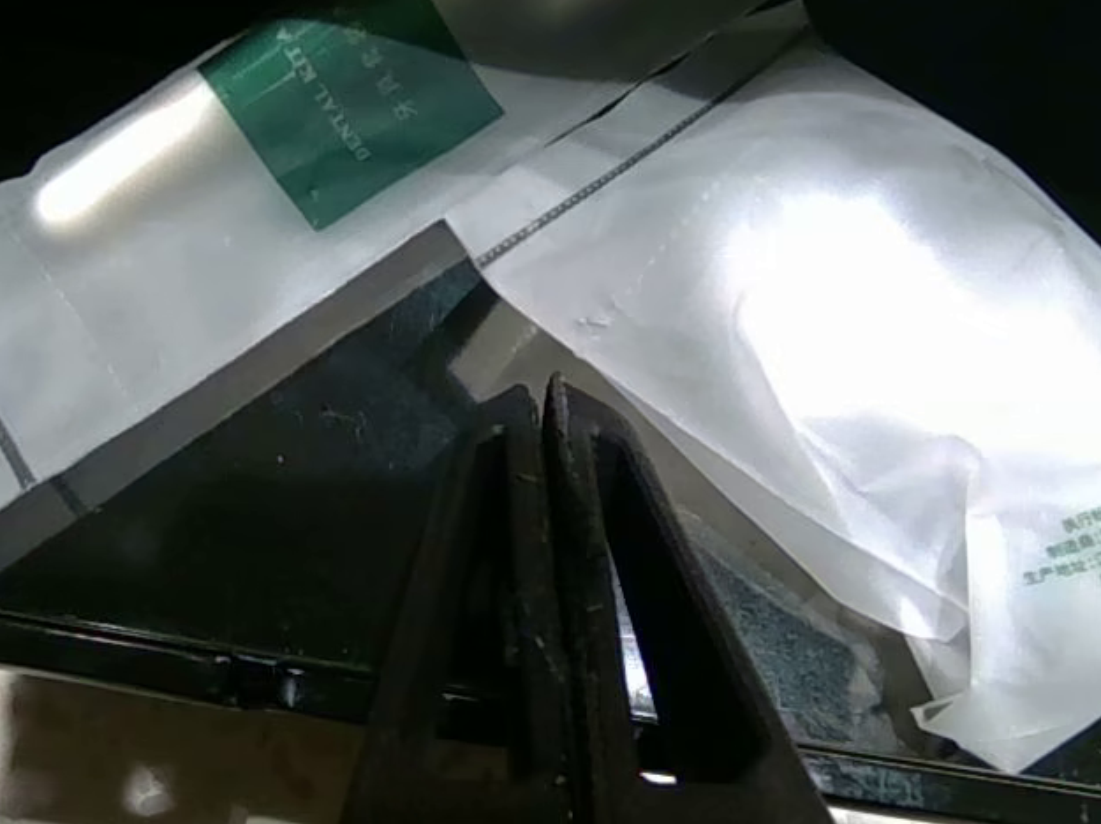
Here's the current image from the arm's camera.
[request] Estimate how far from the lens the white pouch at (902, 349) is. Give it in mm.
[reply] 122mm
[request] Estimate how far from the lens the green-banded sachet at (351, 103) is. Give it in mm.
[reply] 138mm
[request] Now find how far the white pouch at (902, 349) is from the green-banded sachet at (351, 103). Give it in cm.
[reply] 7.0cm
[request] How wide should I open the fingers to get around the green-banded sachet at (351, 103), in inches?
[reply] 1.1in
